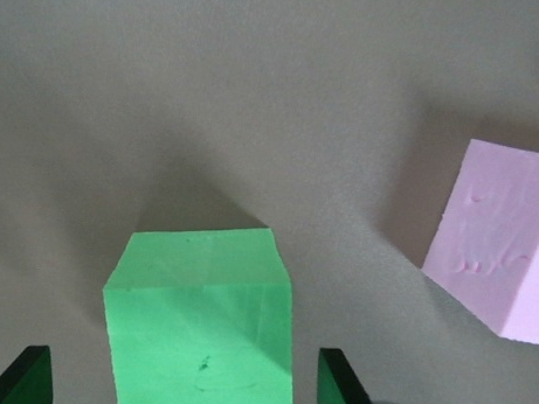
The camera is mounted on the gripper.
Q1. which way in the cam pic up or down so the jaws face the pink block at pixel 506,249
A1. up

Q2. What distance lies between the green block at pixel 200,301 and the tips of the gripper? Use centimeters.
A2. 4 cm

Q3. Where's the pink block at pixel 506,249 relative to the claw, left or right?
A3. right

Q4. depth from camera for the pink block at pixel 506,249
Use centimeters.
A4. 16 cm

